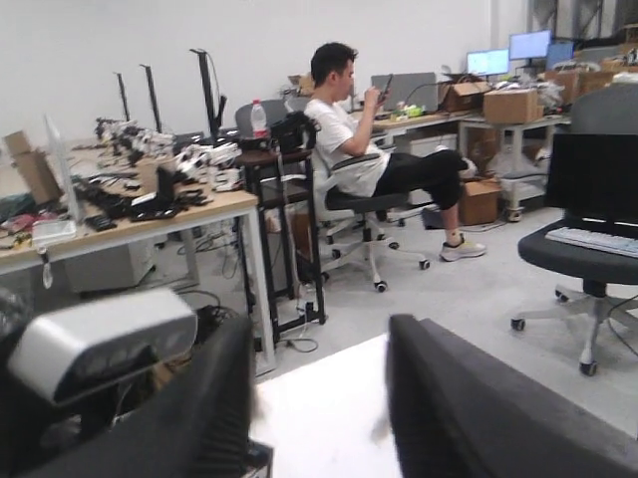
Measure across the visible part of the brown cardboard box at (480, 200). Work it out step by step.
Actual size ≈ 30.4 cm
Edges: (480, 179), (480, 223)
Size in the image = 223 − 179 = 44 px
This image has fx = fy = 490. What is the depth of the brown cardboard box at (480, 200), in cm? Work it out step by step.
Distance from the camera = focal length × actual size ÷ size in the image = 490 × 30.4 ÷ 44 = 338.5 cm
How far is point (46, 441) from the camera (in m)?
0.201
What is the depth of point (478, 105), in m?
3.642
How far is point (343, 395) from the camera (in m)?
0.707
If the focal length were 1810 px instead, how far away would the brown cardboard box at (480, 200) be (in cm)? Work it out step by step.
Distance from the camera = focal length × actual size ÷ size in the image = 1810 × 30.4 ÷ 44 = 1250.5 cm
